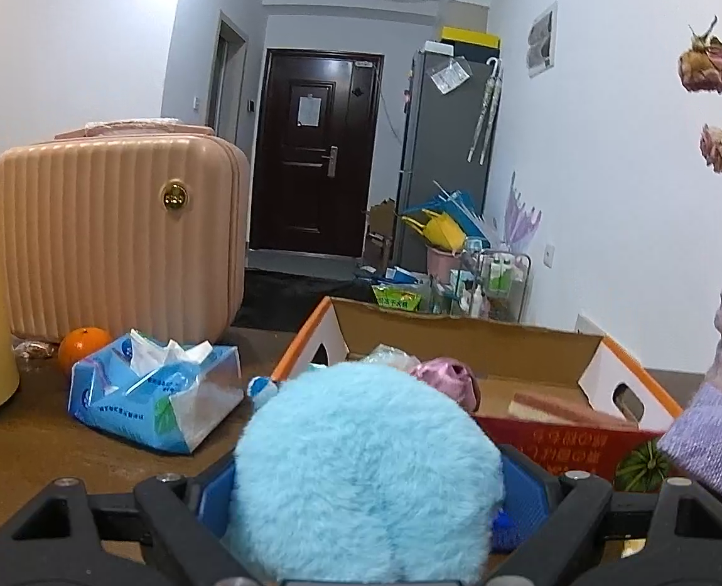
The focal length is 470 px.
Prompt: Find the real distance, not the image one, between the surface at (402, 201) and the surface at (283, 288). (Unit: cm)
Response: Roughly 185.7 cm.

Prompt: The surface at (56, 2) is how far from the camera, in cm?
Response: The camera is 215.3 cm from the surface at (56, 2).

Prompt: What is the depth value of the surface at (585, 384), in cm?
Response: About 49.7 cm.

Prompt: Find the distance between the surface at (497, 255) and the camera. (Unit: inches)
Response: Approximately 78.5 in.

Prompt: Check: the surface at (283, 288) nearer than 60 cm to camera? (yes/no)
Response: No

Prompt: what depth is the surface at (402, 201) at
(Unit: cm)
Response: I'd say 300.7 cm.

